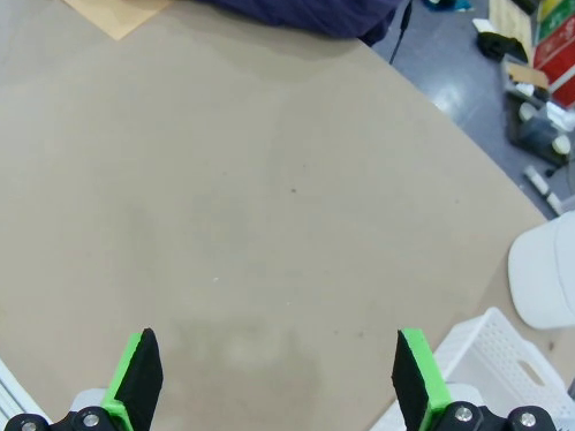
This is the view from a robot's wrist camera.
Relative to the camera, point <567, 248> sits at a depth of 0.375 m.
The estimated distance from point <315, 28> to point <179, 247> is 0.330 m.
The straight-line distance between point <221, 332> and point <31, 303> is 0.205 m.
